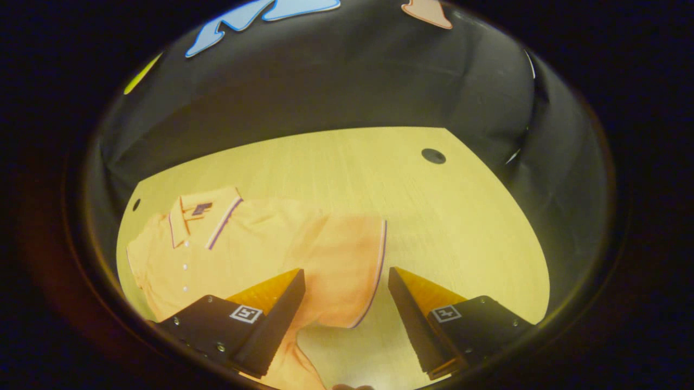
(1) In this picture, how far from the camera is pixel x=433, y=90?
Solution: Roughly 35.0cm.
(2) In this picture, how far from the camera is pixel x=429, y=301?
Solution: Roughly 8.1cm.
(3) In this picture, how far from the camera is pixel x=342, y=257?
Solution: Roughly 18.5cm.
